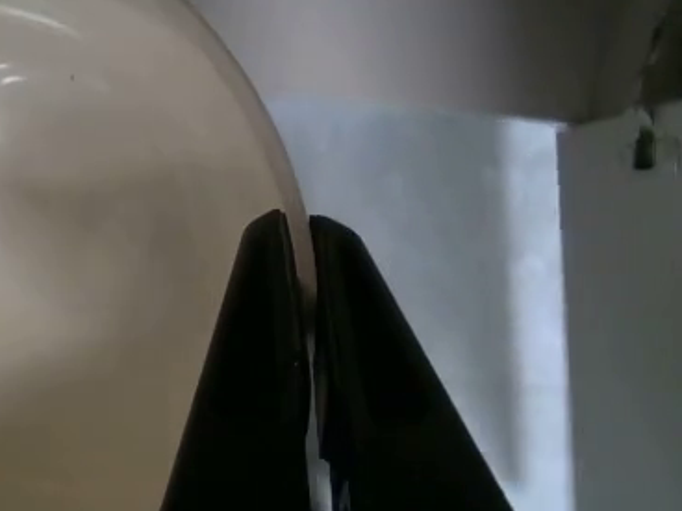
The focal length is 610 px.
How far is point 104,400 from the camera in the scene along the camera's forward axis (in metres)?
0.160

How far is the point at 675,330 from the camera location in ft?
1.172

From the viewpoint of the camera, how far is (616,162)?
0.402 metres

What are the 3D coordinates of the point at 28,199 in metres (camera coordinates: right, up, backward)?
(-0.091, 0.016, -0.165)

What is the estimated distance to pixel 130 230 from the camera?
0.546ft

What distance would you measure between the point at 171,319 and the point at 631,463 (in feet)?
1.173

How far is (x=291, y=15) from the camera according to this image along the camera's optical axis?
447 mm

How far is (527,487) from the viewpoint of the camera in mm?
661

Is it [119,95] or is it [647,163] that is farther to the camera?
[647,163]

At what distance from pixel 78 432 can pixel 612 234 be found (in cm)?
35.8

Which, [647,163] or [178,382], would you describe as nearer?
[178,382]

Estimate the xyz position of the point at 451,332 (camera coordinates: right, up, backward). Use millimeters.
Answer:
(107, -77, -631)

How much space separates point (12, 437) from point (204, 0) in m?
0.375

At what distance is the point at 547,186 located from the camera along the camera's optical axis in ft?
2.038

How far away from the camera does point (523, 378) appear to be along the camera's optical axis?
2.118ft

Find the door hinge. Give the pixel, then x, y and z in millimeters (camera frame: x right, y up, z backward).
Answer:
[668,56], at (177, 110, -358)

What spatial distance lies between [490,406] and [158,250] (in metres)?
0.542
